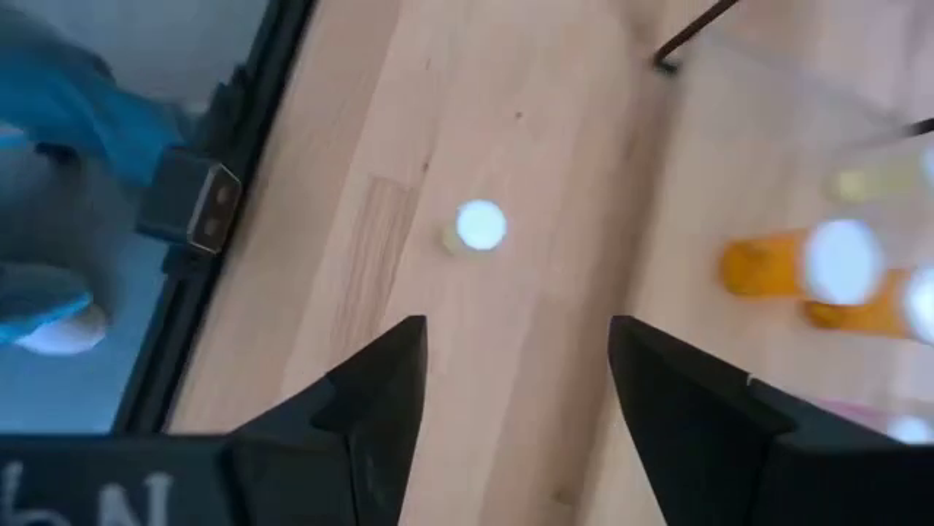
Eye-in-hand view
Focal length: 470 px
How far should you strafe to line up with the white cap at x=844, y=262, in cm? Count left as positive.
-18.9
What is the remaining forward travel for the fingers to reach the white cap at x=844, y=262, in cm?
13.5
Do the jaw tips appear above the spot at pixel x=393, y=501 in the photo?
yes
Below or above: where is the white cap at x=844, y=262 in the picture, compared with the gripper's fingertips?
above
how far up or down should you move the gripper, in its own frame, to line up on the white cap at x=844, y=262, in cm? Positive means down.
3.1
